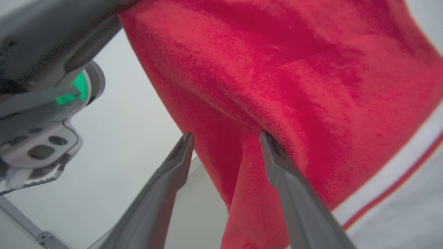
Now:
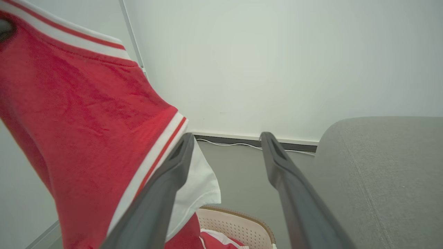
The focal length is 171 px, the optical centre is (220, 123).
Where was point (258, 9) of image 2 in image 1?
out of view
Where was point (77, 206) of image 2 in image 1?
moved
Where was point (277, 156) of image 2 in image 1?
on the gripper
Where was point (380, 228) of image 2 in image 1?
out of view
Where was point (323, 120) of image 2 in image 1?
out of view
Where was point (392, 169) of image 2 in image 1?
out of view
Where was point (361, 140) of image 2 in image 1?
out of view
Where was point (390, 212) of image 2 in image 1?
out of view
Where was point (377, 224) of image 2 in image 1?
out of view
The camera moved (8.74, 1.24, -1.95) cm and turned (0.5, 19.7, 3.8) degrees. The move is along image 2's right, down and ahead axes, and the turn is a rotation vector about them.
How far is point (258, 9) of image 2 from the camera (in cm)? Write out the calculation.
Match in image 1: out of view, so can't triangulate
Depth ≈ 63.7 cm
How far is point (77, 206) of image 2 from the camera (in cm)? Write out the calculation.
Match in image 1: it moved, so can't triangulate
Depth ≈ 14.1 cm
